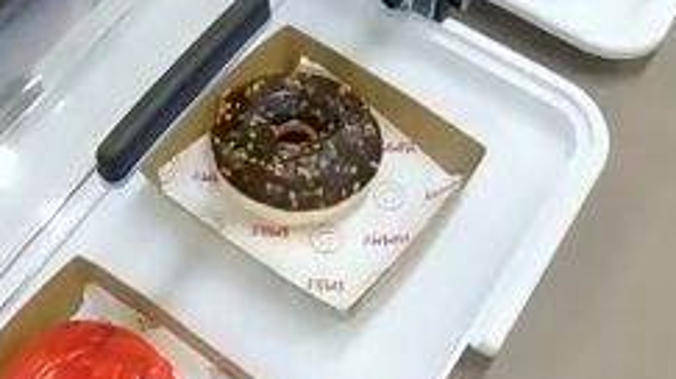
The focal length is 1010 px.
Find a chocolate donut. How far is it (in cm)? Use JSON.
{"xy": [296, 140], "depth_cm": 55.9}
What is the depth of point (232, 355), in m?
0.492
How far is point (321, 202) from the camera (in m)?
0.516
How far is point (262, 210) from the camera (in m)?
0.515
